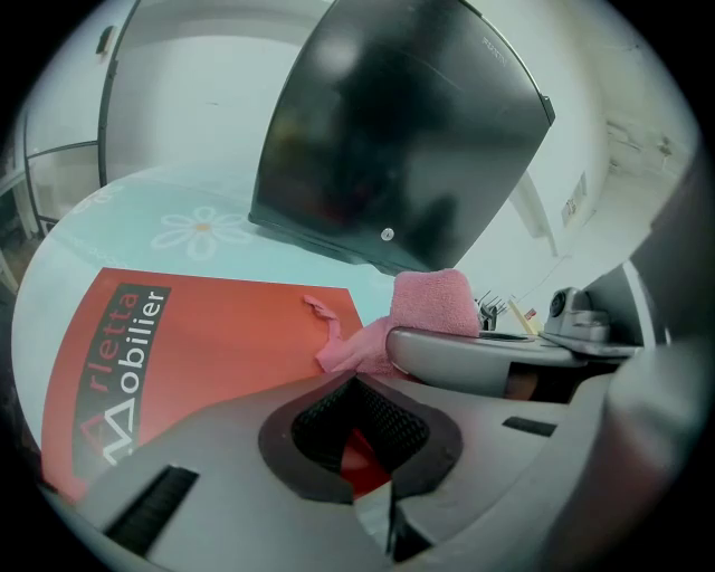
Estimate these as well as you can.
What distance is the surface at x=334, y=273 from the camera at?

The surface at x=334, y=273 sits about 25.2 cm away.

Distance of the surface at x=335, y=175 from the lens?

It's roughly 18.8 cm from the lens.

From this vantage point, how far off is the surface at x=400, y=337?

Around 9.4 cm.

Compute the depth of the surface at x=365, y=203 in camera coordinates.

It's about 21.8 cm away.

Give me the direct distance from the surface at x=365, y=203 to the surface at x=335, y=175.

I'd say 5.5 cm.

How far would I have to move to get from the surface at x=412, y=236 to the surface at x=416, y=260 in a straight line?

5.3 cm

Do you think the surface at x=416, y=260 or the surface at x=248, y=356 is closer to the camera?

The surface at x=248, y=356 is closer to the camera.

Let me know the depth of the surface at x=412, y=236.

I'd say 26.2 cm.

